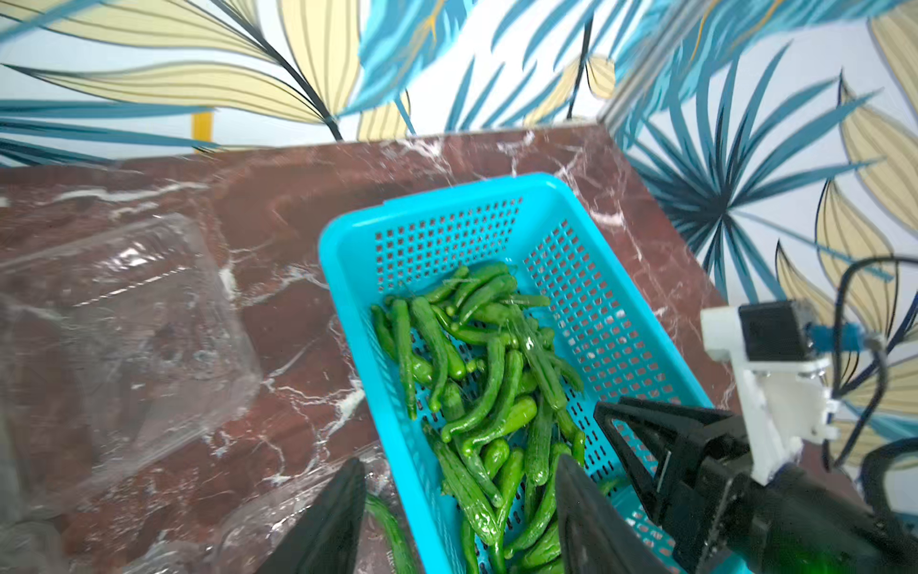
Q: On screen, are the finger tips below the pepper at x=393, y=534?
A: no
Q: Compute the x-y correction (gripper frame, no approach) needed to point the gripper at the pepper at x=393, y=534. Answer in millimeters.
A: 51 mm left, 194 mm down
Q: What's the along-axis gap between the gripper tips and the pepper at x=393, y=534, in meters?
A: 0.082 m
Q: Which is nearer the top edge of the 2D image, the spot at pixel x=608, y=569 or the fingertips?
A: the fingertips
